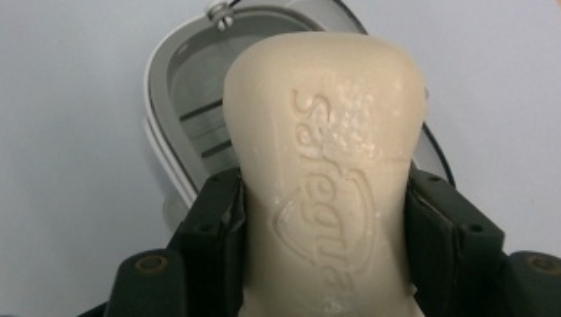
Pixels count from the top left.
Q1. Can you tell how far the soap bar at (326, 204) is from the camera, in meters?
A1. Around 0.079 meters

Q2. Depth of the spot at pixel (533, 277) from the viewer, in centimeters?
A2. Around 6.1 centimeters

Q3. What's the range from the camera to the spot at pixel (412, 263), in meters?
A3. Around 0.084 meters

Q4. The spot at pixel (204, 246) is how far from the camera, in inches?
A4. Around 2.8 inches

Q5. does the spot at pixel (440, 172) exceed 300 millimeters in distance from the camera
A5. No

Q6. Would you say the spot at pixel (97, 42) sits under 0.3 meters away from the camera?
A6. Yes

